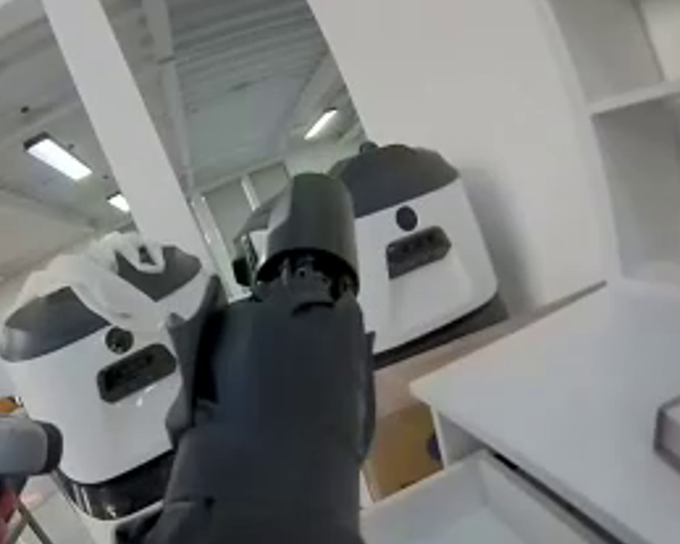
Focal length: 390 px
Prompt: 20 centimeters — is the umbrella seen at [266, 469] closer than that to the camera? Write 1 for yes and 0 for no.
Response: 1

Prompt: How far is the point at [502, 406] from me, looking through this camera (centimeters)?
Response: 38.3 centimeters

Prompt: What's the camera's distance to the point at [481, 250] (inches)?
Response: 40.1 inches

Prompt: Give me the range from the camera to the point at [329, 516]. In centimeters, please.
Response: 8.5 centimeters

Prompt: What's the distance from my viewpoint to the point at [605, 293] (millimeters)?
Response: 571 millimeters

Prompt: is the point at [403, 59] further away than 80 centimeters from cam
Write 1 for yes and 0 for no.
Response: 1

